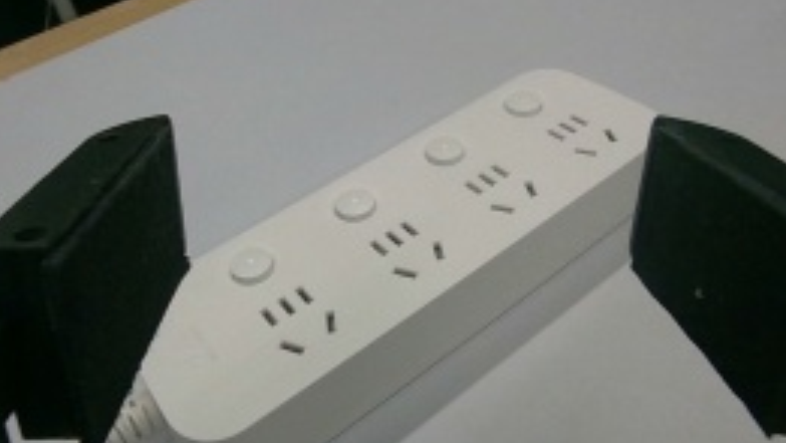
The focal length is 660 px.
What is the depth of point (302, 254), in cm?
22.1
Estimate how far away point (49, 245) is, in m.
0.071
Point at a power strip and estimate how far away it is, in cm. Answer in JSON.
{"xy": [405, 245], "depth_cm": 21.7}
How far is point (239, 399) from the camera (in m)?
0.182
